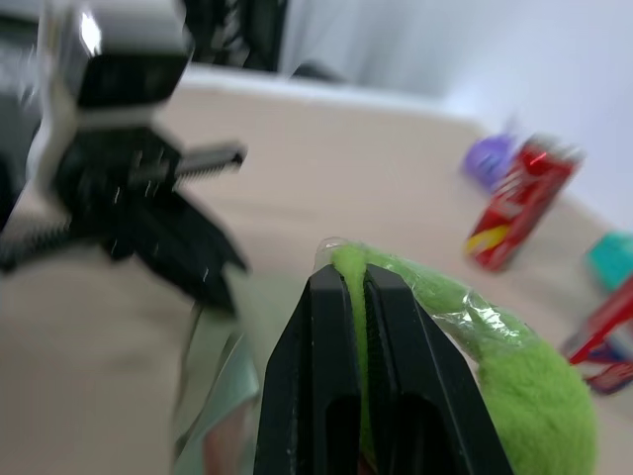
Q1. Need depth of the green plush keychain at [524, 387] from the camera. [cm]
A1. I'd estimate 8 cm.

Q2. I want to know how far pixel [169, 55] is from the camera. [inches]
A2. About 6 in from the camera.

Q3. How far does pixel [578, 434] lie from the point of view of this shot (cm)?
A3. Estimated at 8 cm.

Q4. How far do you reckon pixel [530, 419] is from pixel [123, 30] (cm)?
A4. I get 17 cm.

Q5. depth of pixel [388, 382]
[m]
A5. 0.06 m, roughly.

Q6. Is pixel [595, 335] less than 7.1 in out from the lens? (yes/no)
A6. No.

